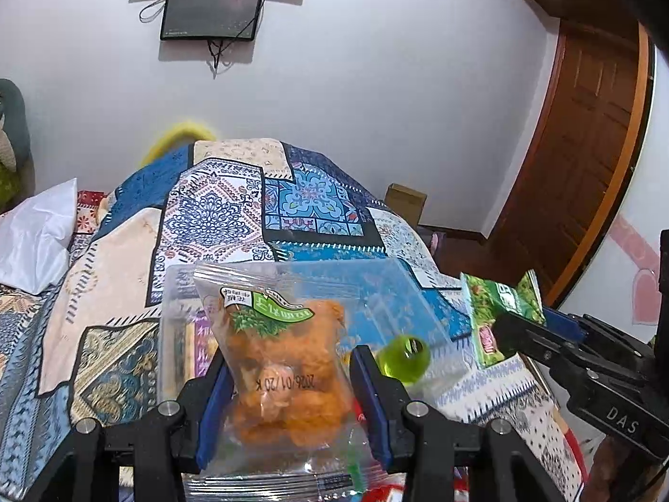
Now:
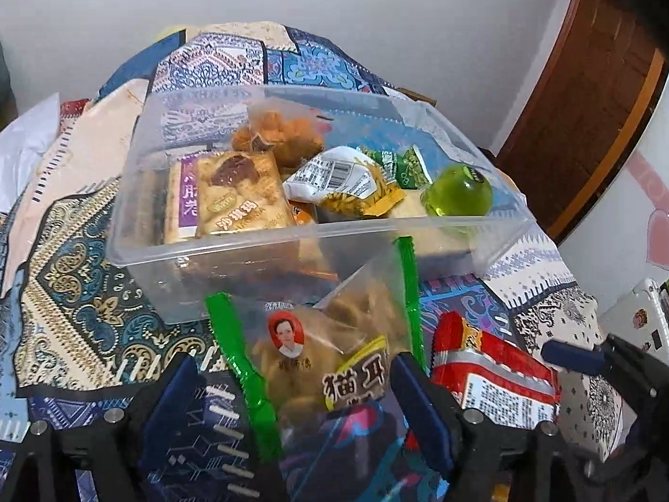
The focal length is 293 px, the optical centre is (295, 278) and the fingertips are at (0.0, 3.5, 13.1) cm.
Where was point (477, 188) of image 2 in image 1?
[415, 357]
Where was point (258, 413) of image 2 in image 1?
out of view
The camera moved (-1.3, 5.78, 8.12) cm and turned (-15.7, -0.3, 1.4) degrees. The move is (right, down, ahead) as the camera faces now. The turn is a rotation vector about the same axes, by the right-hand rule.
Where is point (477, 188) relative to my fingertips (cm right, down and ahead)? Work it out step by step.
In image 1: (415, 357)
Lens distortion: too large to triangulate
Depth by eye ~ 15.6 cm
Right of the camera ~ 11.7 cm
Down from the camera ~ -5.7 cm
From the fingertips = (right, down, depth) - fingertips = (11.7, -5.7, 15.6) - (0.0, 3.5, 13.1) = (11.7, -9.2, 2.5) cm
Between the fingers? no
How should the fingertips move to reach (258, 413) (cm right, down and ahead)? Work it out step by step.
In image 1: out of view, so can't triangulate
Depth by eye ~ 11.3 cm
Right of the camera ~ -1.5 cm
Down from the camera ~ 5.7 cm
From the fingertips = (right, down, depth) - fingertips = (-1.5, 5.7, 11.3) - (0.0, 3.5, 13.1) = (-1.5, 2.2, -1.8) cm
Between the fingers? maybe
